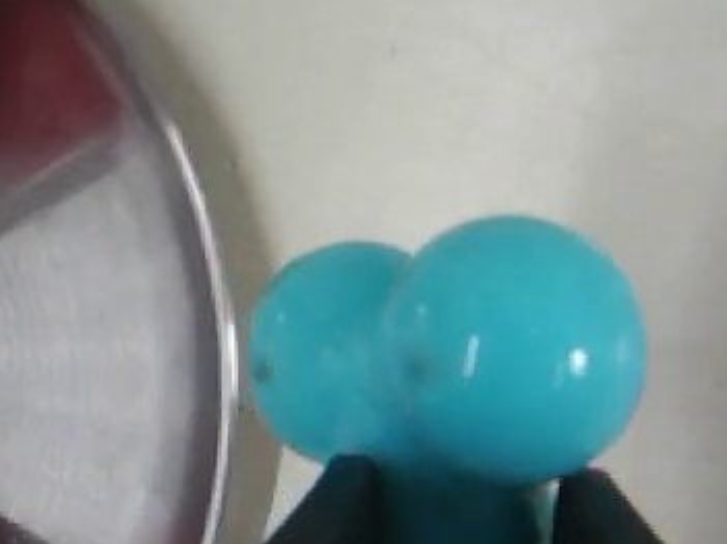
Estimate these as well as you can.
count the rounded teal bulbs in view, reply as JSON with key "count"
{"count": 2}
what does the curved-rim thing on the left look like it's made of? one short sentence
It looks like it's made of shiny metal.
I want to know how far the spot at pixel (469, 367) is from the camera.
approximately 4.0 inches
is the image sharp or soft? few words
Soft and a bit blurry
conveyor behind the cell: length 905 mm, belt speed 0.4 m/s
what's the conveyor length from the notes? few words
905 mm
